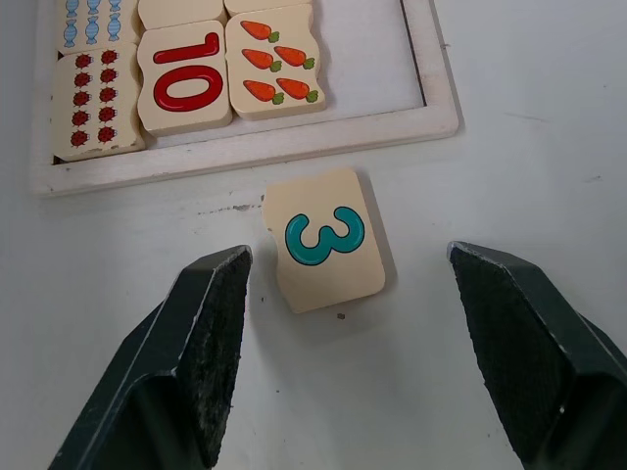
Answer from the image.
From the viewpoint of this shot, is point (31, 327) under 20 cm away? (yes/no)

Yes.

does the camera sit more than 6.3 cm from point (256, 261)
(yes/no)

Yes.

Order point (483, 342) and point (112, 232) by distance to the camera: which is closest?

point (483, 342)

What's the z-distance of point (158, 286) from the camera in centimetres? Just the number.

10.9

Depth estimate for point (433, 75), please. Answer in centimetres. Just the number.

11.6

I want to know how far point (86, 374) is from the camera. Answer in centimetres. Just the number.

10.4

Please compute the straight-line distance between point (256, 261) and point (158, 286). Answer in centimetres. Just the number.

2.9

